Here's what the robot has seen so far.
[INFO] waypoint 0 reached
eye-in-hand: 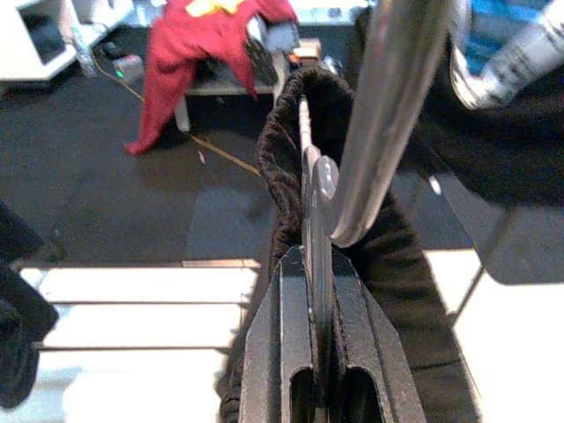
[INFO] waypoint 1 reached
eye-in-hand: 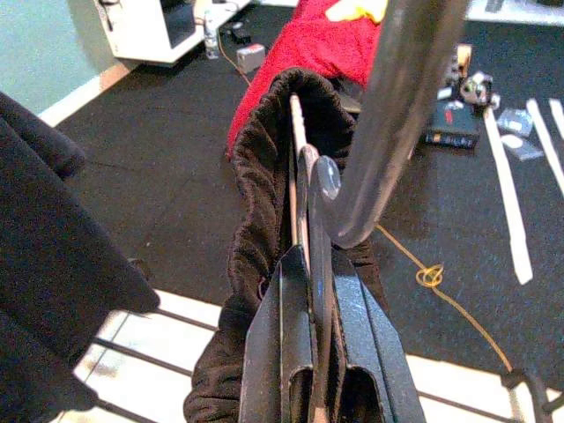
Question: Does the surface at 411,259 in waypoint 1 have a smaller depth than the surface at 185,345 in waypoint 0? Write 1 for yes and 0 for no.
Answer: 0

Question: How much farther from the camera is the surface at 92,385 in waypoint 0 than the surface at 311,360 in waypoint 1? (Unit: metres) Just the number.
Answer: 0.774

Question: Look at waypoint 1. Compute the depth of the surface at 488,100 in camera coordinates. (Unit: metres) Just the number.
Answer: 1.618

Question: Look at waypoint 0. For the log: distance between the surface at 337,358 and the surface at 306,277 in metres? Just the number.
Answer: 0.019

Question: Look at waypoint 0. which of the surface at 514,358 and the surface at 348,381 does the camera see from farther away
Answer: surface at 514,358

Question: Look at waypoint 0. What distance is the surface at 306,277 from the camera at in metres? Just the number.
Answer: 0.081

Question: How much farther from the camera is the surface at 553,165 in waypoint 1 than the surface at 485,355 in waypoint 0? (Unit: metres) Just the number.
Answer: 0.494

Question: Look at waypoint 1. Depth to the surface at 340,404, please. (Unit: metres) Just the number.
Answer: 0.070

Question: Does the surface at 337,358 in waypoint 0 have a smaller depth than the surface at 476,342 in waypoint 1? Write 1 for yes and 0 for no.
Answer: 1

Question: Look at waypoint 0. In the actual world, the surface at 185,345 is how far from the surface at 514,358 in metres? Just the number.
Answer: 0.795

